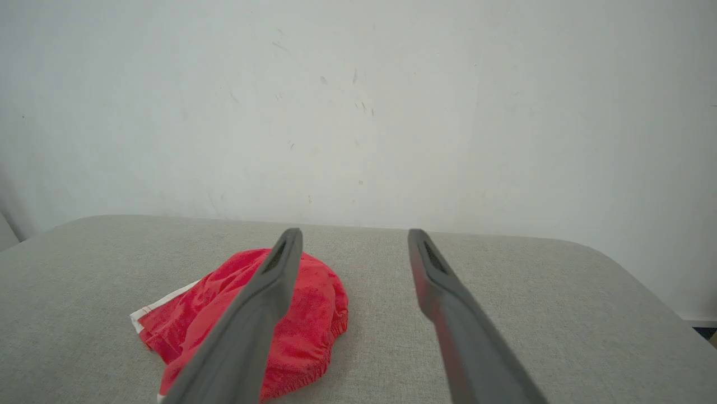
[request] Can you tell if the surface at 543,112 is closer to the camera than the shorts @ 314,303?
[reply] no
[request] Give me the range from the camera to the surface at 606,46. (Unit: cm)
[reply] approx. 44.9 cm
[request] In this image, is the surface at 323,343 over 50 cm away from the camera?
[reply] no
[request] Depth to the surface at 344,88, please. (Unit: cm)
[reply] approx. 54.3 cm
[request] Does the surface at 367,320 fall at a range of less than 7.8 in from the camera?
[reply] no
